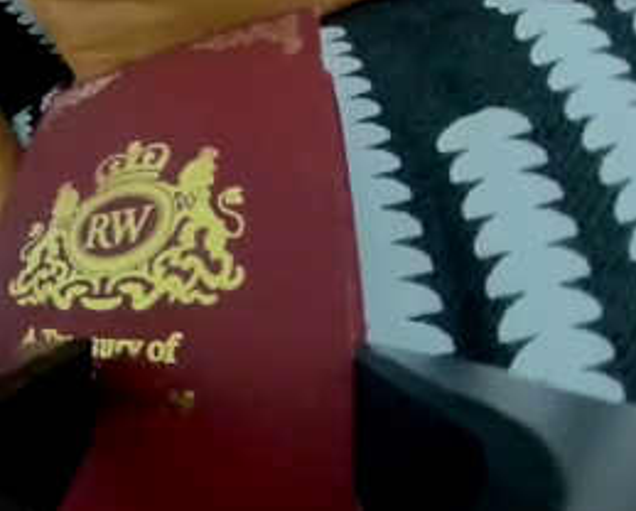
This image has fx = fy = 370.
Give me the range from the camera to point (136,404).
about 8.6 cm

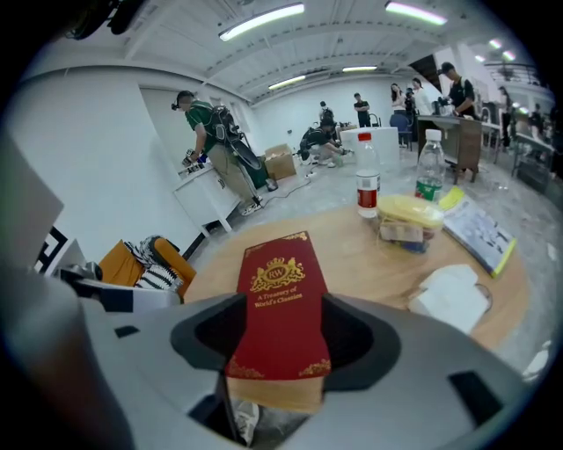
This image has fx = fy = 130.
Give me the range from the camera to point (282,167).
about 259.6 cm

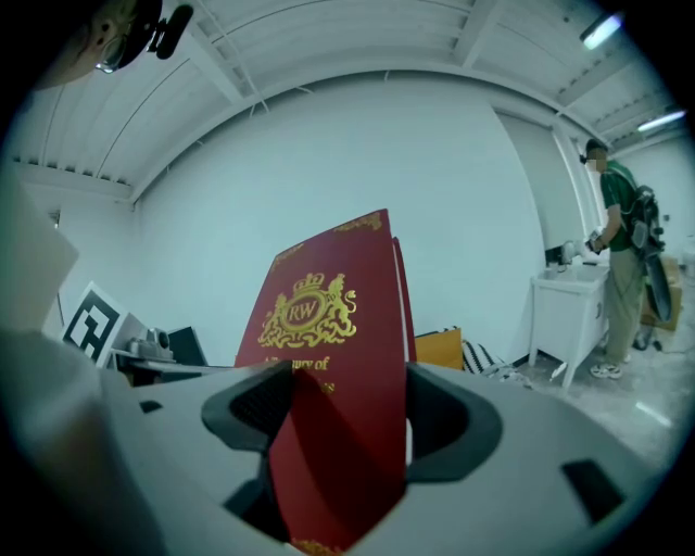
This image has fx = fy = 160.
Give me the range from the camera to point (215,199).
about 106.3 cm

